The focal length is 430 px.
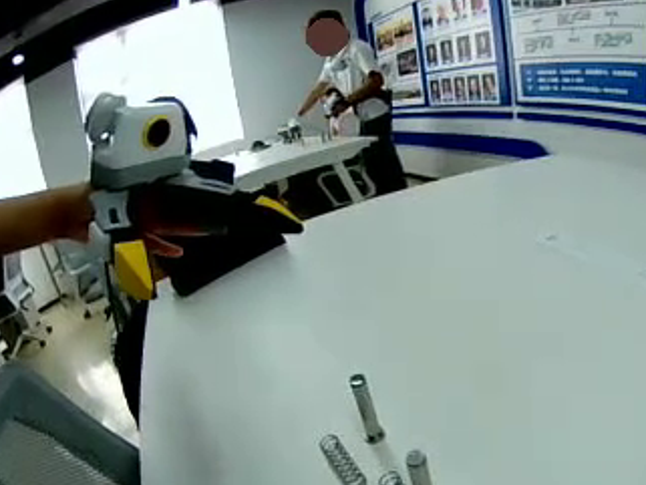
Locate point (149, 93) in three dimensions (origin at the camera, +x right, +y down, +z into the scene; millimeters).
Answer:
(-1989, -1708, 4265)

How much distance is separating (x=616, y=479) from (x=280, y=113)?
4.911 metres

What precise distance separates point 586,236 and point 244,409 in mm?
528

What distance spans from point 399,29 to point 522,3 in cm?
173.2

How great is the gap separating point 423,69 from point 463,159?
999 mm

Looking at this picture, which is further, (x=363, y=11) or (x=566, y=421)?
(x=363, y=11)

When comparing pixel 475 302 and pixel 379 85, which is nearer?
pixel 475 302

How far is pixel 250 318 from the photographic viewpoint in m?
0.566

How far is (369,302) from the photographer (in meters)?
0.513

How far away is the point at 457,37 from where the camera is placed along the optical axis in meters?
3.157

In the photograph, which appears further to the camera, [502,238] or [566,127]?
[566,127]

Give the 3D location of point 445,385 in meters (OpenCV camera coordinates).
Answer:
(0.102, 0.121, 0.333)

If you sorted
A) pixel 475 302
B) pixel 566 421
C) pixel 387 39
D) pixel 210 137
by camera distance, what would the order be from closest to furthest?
pixel 566 421
pixel 475 302
pixel 387 39
pixel 210 137

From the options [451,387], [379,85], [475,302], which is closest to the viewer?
[451,387]

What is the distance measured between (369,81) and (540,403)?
2690 mm

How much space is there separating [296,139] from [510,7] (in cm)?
202.1

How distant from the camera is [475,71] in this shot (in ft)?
10.149

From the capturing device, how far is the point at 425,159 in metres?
4.236

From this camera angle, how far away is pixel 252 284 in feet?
2.230

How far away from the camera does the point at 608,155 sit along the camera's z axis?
2.131 meters

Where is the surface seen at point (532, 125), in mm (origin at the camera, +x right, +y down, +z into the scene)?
(1401, -903, 2704)

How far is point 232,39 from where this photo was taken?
14.437 ft

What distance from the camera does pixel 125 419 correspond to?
73.05 inches
